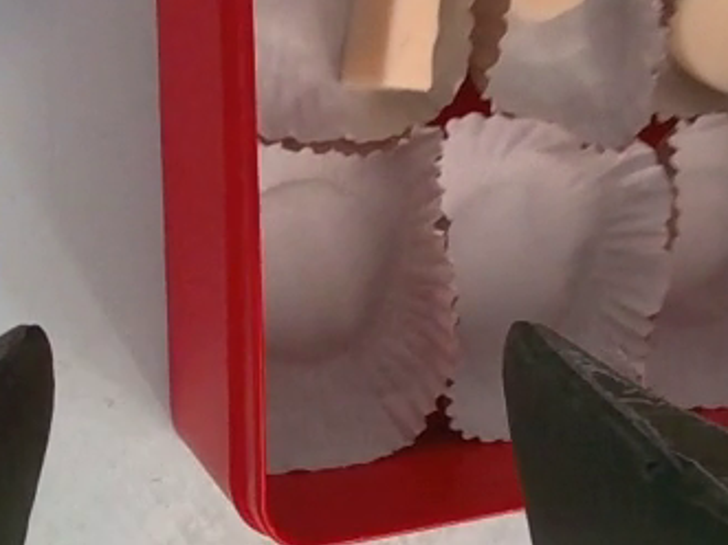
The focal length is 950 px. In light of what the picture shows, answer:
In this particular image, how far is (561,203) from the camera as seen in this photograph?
256 mm

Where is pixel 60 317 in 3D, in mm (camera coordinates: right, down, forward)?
(-73, 11, 222)

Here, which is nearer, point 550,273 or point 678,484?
point 678,484

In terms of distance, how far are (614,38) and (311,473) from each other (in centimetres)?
13.7

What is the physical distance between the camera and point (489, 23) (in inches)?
9.19

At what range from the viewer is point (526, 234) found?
0.832ft

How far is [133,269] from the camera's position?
22.8 cm

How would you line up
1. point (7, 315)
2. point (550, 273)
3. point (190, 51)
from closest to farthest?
point (190, 51) < point (7, 315) < point (550, 273)

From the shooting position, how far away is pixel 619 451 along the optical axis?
0.102m

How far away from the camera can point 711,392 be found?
0.949ft

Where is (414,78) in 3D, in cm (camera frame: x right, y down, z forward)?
(1.2, -4.7, 23.0)

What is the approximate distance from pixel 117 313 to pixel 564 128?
0.123 metres

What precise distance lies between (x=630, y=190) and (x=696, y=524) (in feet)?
0.616

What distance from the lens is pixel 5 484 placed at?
121 millimetres

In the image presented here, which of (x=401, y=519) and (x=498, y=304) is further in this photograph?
(x=498, y=304)

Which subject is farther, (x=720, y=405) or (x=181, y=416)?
(x=720, y=405)

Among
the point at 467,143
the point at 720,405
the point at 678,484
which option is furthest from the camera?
the point at 720,405

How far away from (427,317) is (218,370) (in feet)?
0.222

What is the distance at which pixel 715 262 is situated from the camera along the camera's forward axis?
0.296m

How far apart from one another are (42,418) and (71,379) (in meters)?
0.088

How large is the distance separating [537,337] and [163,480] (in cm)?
13.4

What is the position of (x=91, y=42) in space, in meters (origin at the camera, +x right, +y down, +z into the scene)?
(-0.064, -0.054, 0.216)

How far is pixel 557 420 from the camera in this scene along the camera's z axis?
0.123 m
